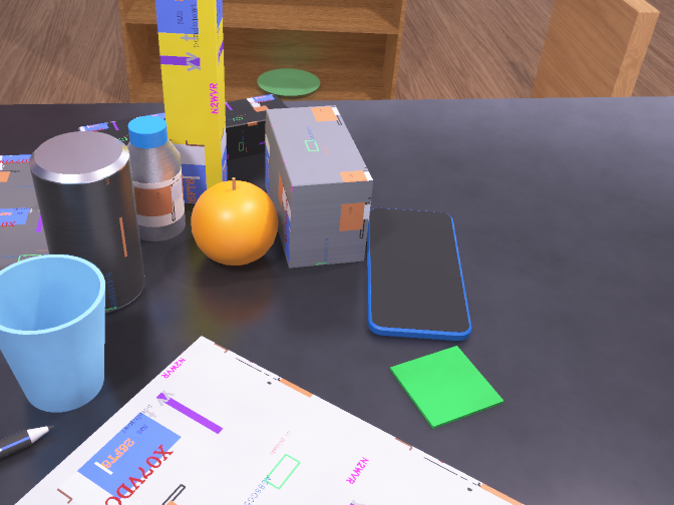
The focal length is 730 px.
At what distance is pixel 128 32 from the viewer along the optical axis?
2.23 meters

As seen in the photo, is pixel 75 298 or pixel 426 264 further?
pixel 426 264

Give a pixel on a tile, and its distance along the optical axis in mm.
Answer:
(445, 386), 502 mm

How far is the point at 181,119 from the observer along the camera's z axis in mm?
604

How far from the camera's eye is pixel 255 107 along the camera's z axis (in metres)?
0.73

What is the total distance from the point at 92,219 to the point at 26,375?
11.1cm

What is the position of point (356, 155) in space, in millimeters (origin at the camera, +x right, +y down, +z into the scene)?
(16, -77, 585)

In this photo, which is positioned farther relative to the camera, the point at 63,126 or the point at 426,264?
the point at 63,126

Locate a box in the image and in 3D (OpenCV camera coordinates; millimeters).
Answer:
(317,186), at (-15, -50, 550)

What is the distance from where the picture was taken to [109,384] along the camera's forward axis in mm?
484

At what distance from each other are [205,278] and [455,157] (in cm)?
31.0

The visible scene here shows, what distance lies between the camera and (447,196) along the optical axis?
0.69 m

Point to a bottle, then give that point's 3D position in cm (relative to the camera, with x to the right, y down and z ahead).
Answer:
[155,179], at (-14.4, -5.8, 57.4)

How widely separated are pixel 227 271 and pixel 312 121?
15.0 cm

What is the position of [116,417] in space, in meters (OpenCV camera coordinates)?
(-0.142, 0.106, 0.463)

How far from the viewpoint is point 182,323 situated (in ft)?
1.76

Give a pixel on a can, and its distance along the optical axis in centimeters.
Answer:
[91,207], 47.6 centimeters

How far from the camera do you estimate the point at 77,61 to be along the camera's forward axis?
2.60 meters

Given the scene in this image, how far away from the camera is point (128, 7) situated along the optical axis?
87.45 inches

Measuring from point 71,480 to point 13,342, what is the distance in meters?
0.09
